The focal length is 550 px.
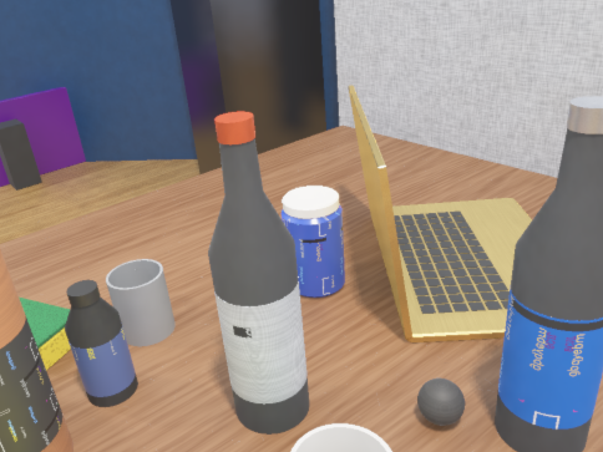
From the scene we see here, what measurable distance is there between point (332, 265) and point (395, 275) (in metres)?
0.130

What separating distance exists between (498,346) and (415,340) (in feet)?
0.292

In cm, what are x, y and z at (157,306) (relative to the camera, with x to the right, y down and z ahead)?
(-17.2, 9.7, 65.0)

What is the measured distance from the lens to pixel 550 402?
45.5 cm

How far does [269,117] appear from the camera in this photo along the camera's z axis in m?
2.651

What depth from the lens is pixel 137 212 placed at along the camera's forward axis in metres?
1.019

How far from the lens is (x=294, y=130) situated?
9.104ft

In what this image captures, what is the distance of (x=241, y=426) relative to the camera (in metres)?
0.539

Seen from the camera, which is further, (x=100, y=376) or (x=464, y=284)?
(x=464, y=284)

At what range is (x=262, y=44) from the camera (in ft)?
8.199

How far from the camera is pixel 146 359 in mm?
640

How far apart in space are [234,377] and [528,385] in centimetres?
25.3

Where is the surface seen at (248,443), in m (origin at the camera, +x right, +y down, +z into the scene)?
(-0.050, 0.207, 0.520)

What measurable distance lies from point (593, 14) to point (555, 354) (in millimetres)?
656

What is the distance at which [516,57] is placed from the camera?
3.250ft
